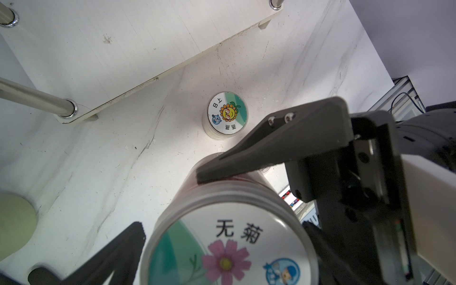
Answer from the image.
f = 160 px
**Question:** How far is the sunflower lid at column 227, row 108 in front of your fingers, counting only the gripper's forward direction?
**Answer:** 232 mm forward.

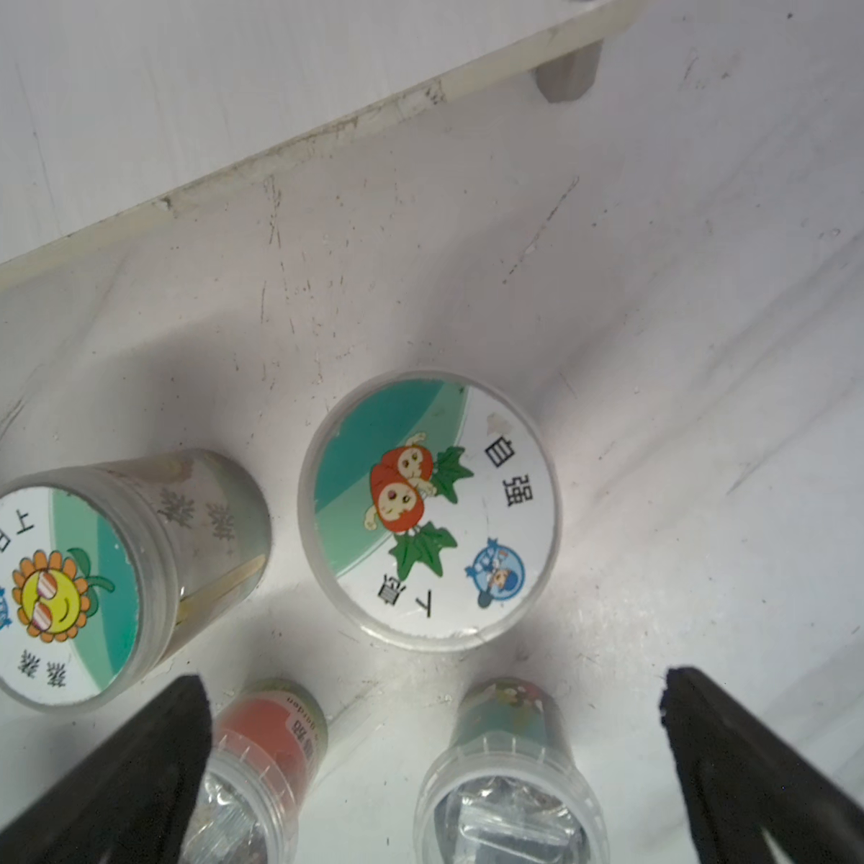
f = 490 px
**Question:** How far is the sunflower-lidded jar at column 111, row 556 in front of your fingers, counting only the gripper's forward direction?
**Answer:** 69 mm forward.

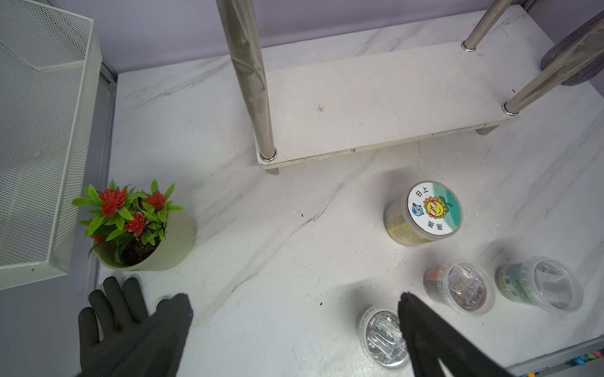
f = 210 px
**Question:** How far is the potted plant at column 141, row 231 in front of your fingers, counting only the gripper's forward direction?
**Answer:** 158 mm forward.

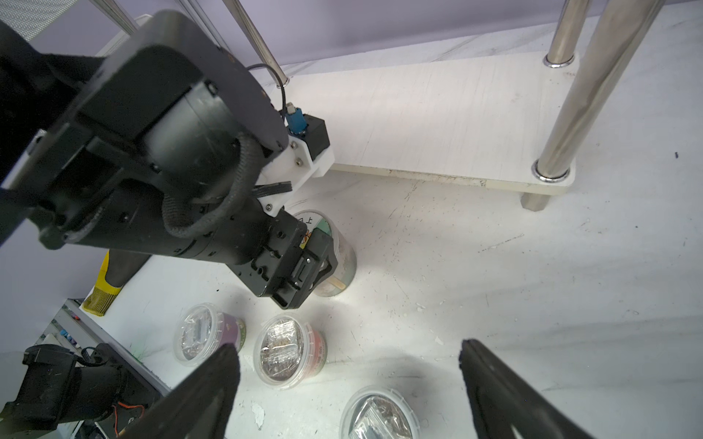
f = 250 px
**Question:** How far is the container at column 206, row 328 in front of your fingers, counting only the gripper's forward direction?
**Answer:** 157 mm forward.

